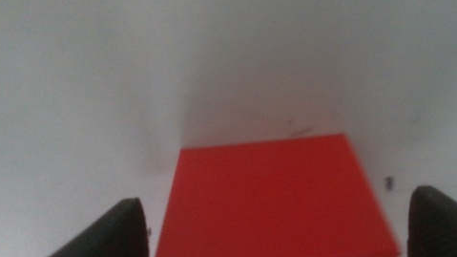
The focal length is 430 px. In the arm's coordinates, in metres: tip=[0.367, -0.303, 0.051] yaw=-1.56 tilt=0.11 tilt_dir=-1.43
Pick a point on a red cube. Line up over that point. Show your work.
Red cube: pixel (273, 207)
Spot straight below the gripper: (286, 222)
Gap right in the image ≈ -0.005 m
Gap up in the image ≈ 0.011 m
Image right, in the arm's axes = (cos(yaw), sin(yaw)) = (cos(-1.56), sin(-1.56)) = (0.011, -1.000)
Image up, in the arm's axes = (-sin(yaw), cos(yaw)) = (1.000, 0.011)
Move = gap right × image right + gap up × image up = -0.005 × (0.011, -1.000) + 0.011 × (1.000, 0.011) = (0.011, 0.005) m
Goal = tip + move = (0.367, -0.303) + (0.011, 0.005) = (0.378, -0.298) m
Length of the move = √(0.011² + 0.005²) = 0.012 m
Already lined up (within 0.02 m)? 0.012 < 0.02, so yes
